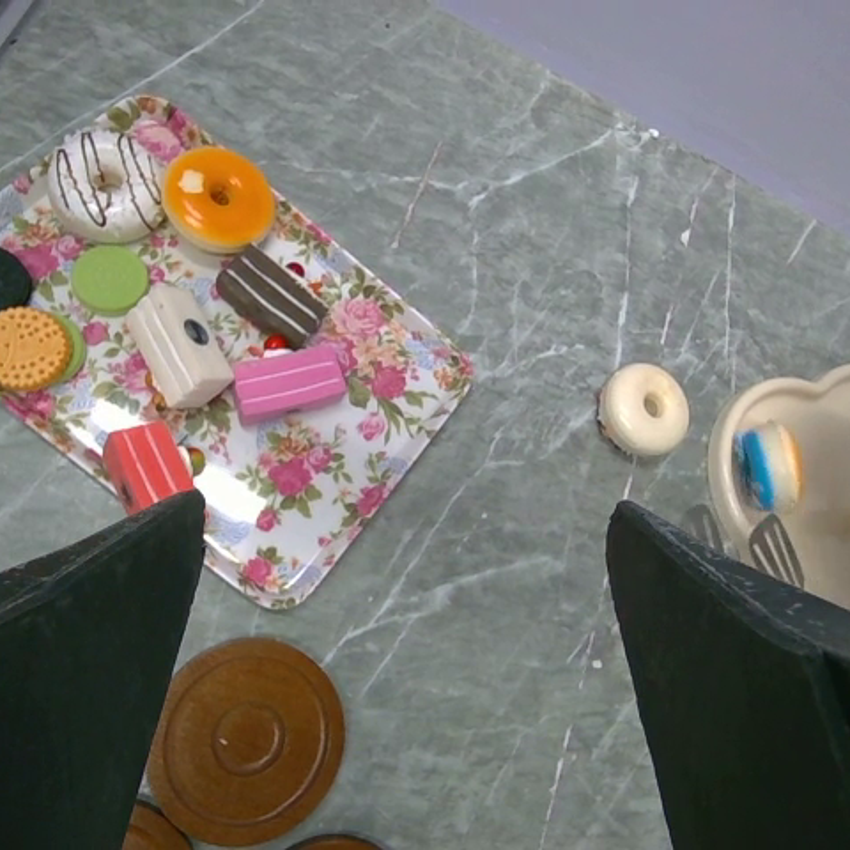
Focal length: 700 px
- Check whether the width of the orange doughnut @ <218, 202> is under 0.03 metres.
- no
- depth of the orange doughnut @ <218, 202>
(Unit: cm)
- 43.5 centimetres
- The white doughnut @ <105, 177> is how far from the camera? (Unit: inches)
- 16.4 inches
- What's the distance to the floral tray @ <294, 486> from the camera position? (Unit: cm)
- 43.6 centimetres
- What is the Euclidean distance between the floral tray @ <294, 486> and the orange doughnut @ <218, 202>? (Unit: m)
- 0.185 metres
